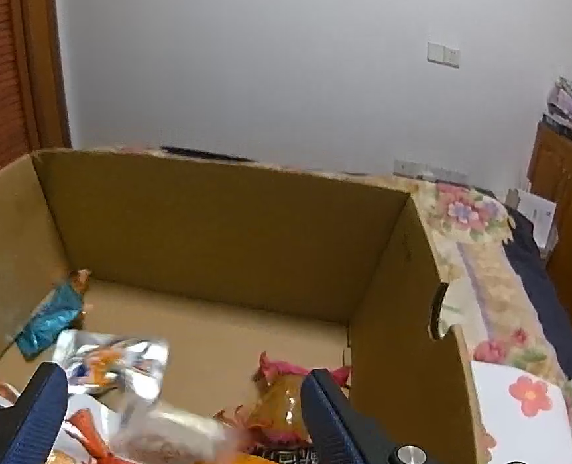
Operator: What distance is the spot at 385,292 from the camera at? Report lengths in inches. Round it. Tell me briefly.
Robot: Somewhere near 11 inches.
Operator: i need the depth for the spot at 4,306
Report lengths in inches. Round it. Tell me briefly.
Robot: 10 inches, roughly.
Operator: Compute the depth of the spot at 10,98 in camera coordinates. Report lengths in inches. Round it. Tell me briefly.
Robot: 36 inches.
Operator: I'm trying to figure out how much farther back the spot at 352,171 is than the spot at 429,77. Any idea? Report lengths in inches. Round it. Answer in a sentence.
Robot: The spot at 352,171 is farther by 11 inches.
